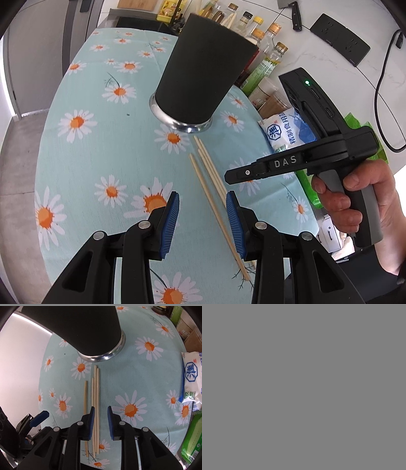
Question: Compute the depth of the cup near [81, 327] in camera coordinates.
[A] 11.4 centimetres
[B] 6.6 centimetres
Answer: B

Question: How far away does the spot at [85, 349] sit from the point where this was shot?
[A] 12.0 centimetres
[B] 7.4 centimetres
Answer: A

Question: Depth to the spot at [144, 397], please.
[A] 8.0 centimetres
[B] 11.9 centimetres
[C] 17.8 centimetres
Answer: B

Question: Which one is closer to the lens, the spot at [50, 420] or the spot at [119, 391], in this image?
[A] the spot at [50, 420]
[B] the spot at [119, 391]
Answer: B

Question: Quick one: how much further out is the spot at [107, 333] than the spot at [71, 326]?
Answer: 3.0 centimetres

Question: Give the depth of the spot at [108, 444] relative to the camera.
[A] 21.3 centimetres
[B] 13.4 centimetres
Answer: B

Question: Between the spot at [71, 326] and the cup near [81, 327], what's the distance?
Answer: 1.1 centimetres

